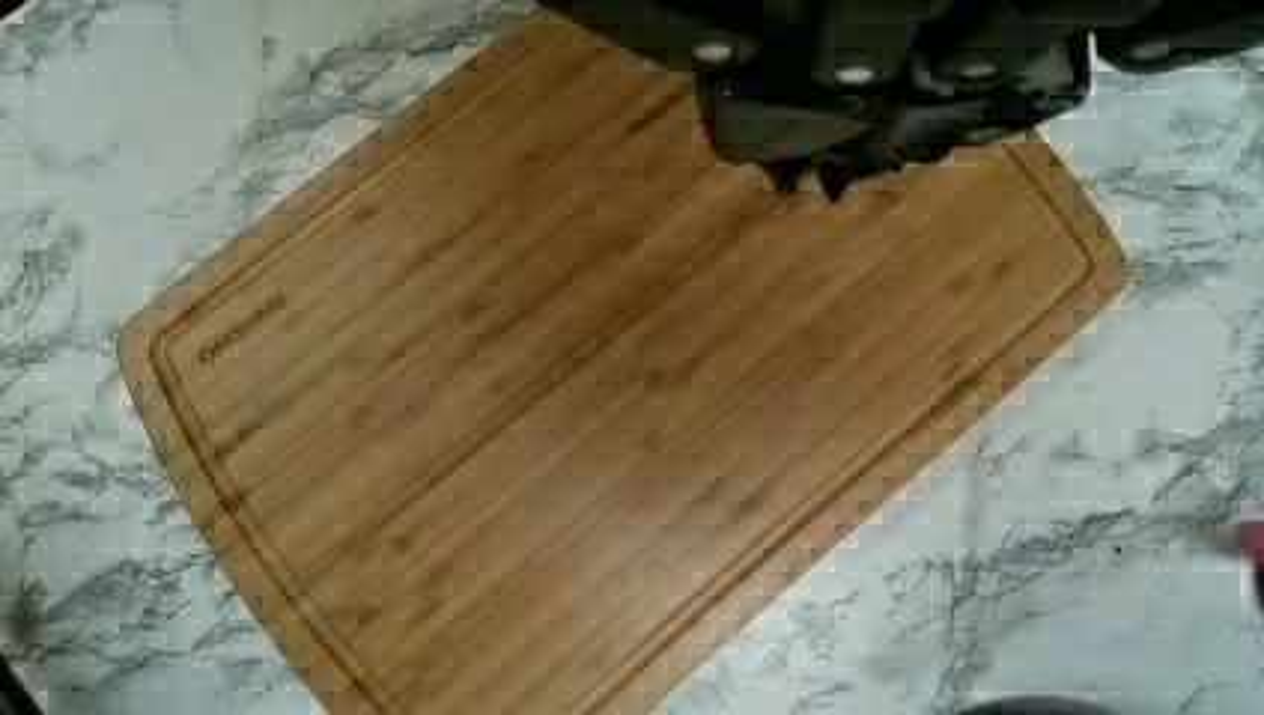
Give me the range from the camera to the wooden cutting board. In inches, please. Roughly 16.8 in.
